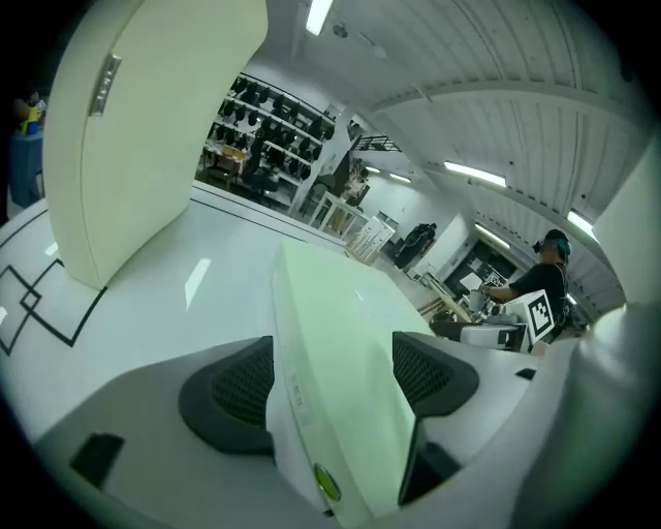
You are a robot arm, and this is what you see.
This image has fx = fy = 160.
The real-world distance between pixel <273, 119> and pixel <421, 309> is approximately 3.37 m.
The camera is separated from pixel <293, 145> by 2.30 m.
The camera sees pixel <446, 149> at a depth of 2.34 m.
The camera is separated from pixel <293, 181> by 2.63 m.
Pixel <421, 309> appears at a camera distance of 1.49 m.
